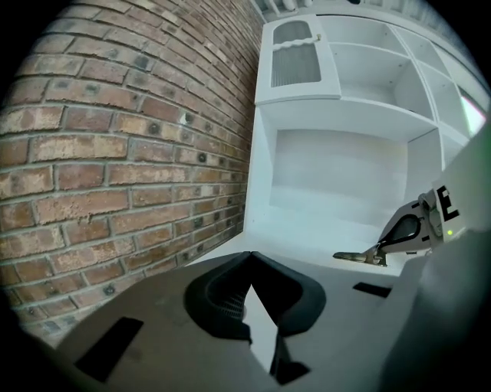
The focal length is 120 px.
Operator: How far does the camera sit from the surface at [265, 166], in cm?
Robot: 50.3 centimeters
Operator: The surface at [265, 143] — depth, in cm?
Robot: 46.3 centimeters
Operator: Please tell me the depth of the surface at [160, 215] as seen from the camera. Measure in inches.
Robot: 11.1 inches
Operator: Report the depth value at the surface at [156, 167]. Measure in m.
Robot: 0.250 meters
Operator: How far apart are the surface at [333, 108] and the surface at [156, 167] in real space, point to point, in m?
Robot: 0.576 meters
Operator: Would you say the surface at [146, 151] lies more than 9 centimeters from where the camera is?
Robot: yes
